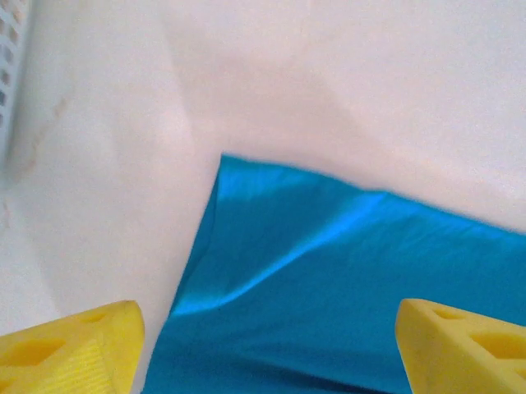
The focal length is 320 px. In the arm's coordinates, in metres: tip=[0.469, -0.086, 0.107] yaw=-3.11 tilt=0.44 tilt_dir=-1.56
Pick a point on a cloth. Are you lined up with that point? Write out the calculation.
Cloth: at (306, 262)
Going straight down, the gripper lands at: (267, 257)
Gap right in the picture: about 0.022 m
Gap up in the picture: about -0.003 m
Picture right, in the arm's axes = (cos(yaw), sin(yaw)) = (cos(-3.11), sin(-3.11)) = (-1.000, -0.032)
Picture up, in the arm's axes = (-sin(yaw), cos(yaw)) = (0.032, -1.000)
Move = gap right * picture right + gap up * picture up = 0.022 * (-1.000, -0.032) + (-0.003) * (0.032, -1.000) = (-0.022, 0.002) m
Target = tip + move = (0.469, -0.086) + (-0.022, 0.002) = (0.447, -0.084) m
Length of the move = sqrt((-0.022)^2 + 0.002^2) = 0.022 m
Lined up (within 0.02 m)? 0.022 >= 0.02, so no
